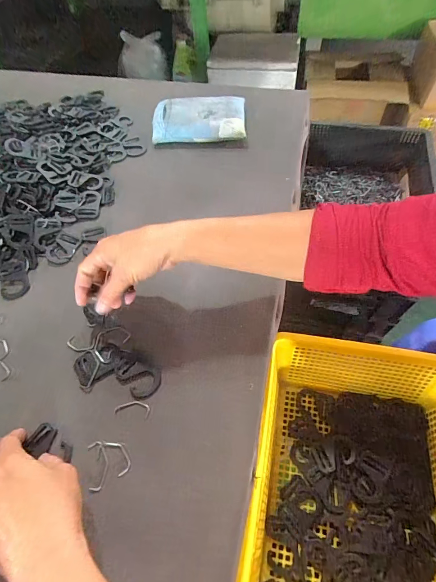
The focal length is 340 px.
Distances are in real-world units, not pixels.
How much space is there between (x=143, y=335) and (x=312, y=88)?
1.498 metres

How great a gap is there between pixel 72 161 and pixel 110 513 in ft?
1.623

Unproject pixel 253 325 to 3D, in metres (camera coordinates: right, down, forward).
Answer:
(0.043, 0.040, 0.400)

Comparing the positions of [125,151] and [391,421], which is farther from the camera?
[125,151]

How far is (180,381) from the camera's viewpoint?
36.4cm

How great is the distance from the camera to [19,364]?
0.389 metres

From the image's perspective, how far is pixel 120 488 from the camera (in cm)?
32.1

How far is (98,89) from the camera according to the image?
26.95 inches

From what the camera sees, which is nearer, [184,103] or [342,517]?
[342,517]

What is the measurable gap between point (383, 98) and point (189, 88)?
1226 mm

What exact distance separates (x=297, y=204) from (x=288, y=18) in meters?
1.908

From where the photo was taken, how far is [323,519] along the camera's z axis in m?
0.392

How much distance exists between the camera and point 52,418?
35.4cm

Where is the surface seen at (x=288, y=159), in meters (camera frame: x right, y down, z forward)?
(0.122, -0.230, 0.570)

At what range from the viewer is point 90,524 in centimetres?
30.7

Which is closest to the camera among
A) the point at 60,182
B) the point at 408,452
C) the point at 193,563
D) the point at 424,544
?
the point at 193,563

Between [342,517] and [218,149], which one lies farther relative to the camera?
[218,149]

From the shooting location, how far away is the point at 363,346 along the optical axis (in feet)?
1.305

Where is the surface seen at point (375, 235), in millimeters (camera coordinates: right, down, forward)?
(142, -50, 299)

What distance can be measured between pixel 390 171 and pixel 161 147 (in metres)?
0.511

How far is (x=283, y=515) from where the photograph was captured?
0.398 m

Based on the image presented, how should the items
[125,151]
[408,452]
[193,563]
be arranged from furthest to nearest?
[125,151] → [408,452] → [193,563]

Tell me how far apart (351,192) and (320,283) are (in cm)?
37.7
